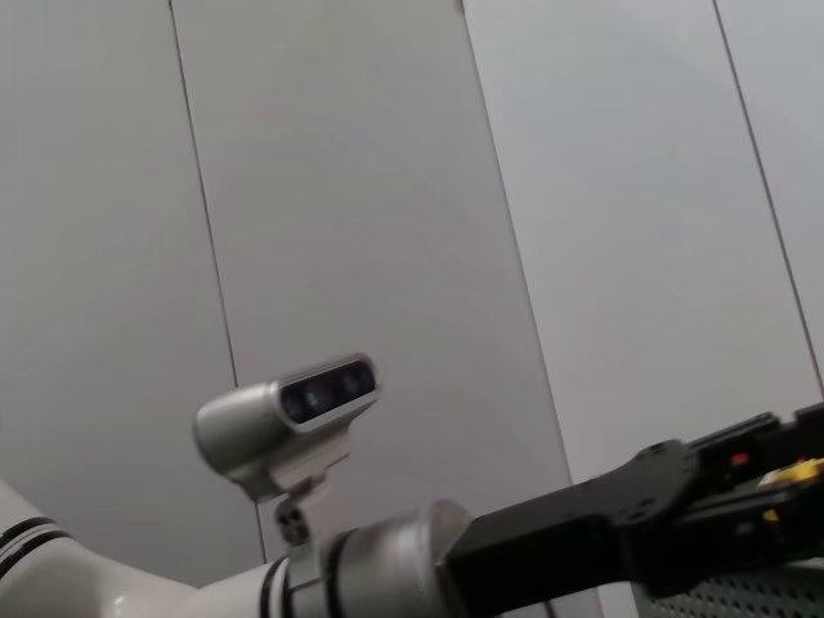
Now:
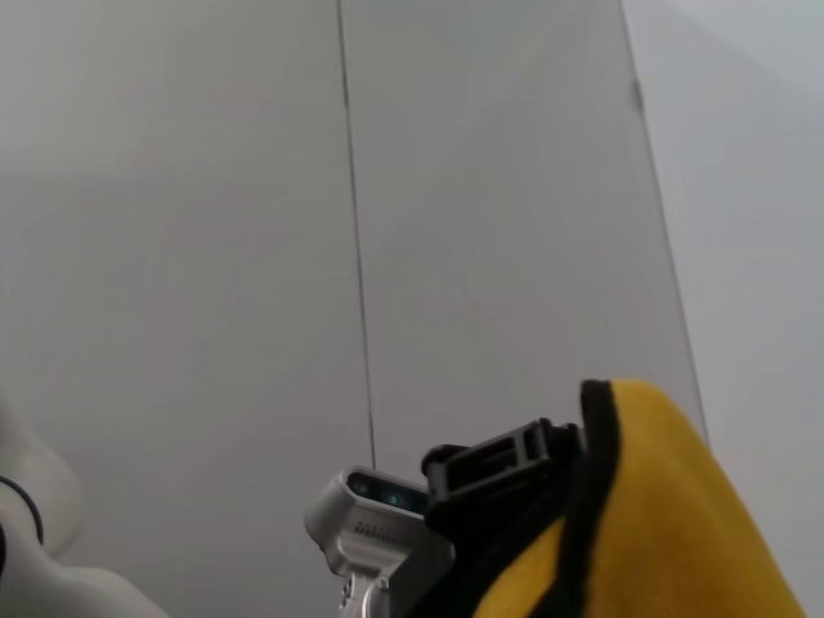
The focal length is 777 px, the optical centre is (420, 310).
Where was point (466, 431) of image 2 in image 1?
[318, 329]
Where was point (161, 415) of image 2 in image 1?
[7, 335]
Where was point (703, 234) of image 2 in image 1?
[521, 135]
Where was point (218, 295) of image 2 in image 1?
[53, 211]
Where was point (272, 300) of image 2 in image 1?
[111, 214]
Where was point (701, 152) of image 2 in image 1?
[515, 57]
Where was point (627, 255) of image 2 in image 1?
[455, 157]
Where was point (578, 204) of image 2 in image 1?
[408, 109]
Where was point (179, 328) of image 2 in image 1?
[16, 248]
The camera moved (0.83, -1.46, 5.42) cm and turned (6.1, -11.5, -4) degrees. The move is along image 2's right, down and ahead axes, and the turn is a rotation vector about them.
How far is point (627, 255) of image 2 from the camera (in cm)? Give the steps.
Same point in image 1: (455, 157)
Lens distortion: small
With the camera's turn undone = (455, 157) rotated by (-6.1, 11.5, 4) degrees = (621, 247)
Parallax in y = 247 - 255 = -8 px, too small to triangulate
Depth ≈ 95.1 cm
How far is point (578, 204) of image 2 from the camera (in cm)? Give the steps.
Same point in image 1: (408, 109)
Lens distortion: small
With the camera's turn undone = (408, 109) rotated by (-6.1, 11.5, 4) degrees = (575, 198)
Parallax in y = 198 - 204 = -6 px, too small to triangulate
Depth ≈ 94.4 cm
